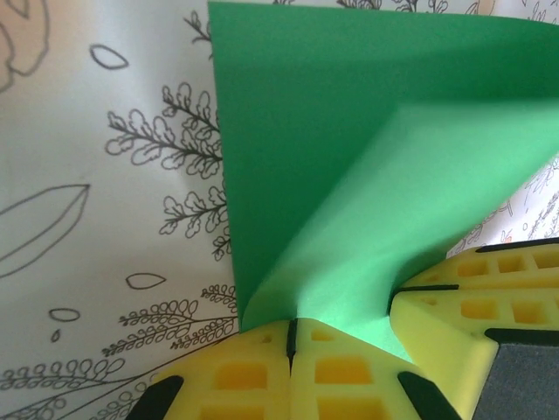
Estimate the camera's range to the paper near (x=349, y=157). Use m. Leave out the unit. 0.079
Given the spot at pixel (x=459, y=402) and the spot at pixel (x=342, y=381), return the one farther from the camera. spot at pixel (x=459, y=402)
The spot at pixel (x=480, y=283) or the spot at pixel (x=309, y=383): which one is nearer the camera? spot at pixel (x=309, y=383)
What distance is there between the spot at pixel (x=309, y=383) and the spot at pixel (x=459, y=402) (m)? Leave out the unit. 0.067
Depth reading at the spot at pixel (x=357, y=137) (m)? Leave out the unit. 0.078
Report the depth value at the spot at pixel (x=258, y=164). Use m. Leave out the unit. 0.067
